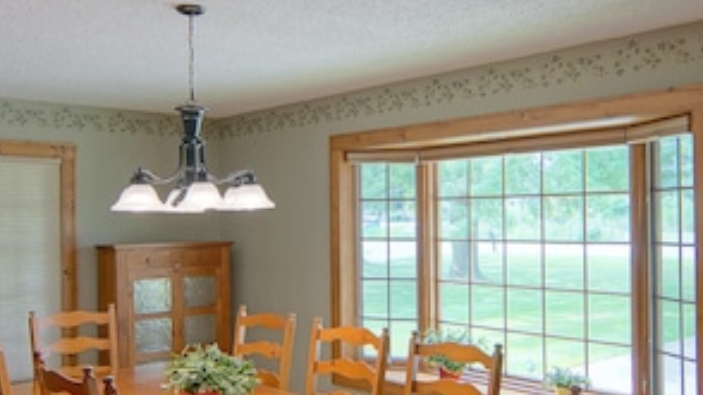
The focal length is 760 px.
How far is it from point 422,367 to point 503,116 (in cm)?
150

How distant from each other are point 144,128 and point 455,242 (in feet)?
8.21

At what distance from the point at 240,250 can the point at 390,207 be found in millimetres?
1387

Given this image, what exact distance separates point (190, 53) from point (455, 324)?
2208mm

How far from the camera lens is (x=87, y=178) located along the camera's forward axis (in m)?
5.33

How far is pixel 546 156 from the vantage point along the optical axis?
4.08 m

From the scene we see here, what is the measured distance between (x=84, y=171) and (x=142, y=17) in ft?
8.66

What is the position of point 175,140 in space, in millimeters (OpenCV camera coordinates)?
(-1320, -430, 5731)

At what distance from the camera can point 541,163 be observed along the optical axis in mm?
4110

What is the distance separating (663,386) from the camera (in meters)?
3.58

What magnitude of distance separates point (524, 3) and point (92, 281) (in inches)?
146

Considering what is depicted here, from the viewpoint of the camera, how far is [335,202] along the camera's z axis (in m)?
4.82

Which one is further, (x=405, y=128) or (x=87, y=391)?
(x=405, y=128)

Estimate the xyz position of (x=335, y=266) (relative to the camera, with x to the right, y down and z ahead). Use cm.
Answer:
(-10, 44, 482)

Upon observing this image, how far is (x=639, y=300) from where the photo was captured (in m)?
3.63

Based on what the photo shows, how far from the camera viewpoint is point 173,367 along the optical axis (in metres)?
2.88

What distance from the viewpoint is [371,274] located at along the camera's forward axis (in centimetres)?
484

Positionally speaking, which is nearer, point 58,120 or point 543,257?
point 543,257

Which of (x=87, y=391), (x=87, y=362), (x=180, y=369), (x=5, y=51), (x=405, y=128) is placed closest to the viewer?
(x=87, y=391)

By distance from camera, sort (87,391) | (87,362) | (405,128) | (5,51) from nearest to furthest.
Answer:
(87,391), (5,51), (405,128), (87,362)

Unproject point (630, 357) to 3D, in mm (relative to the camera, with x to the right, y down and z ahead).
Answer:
(1362, 784, 3723)

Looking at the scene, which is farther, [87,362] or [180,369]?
[87,362]

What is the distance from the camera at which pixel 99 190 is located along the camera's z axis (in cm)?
538
